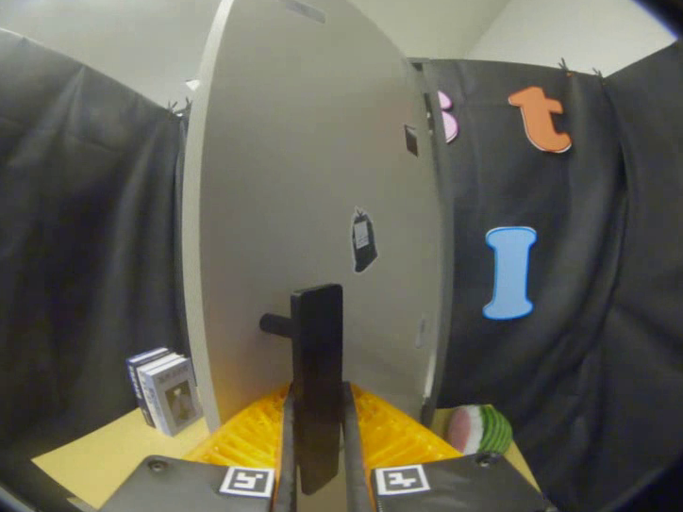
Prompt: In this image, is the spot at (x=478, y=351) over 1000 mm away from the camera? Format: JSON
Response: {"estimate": false}

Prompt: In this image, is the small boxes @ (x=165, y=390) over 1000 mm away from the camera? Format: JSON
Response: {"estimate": false}

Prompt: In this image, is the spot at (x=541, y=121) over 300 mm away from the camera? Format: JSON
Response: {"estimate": true}

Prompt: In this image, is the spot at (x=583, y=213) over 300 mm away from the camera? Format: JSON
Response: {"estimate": true}

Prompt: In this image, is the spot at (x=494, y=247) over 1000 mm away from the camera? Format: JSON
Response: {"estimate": false}

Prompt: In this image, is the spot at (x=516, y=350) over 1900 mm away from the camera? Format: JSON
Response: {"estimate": false}

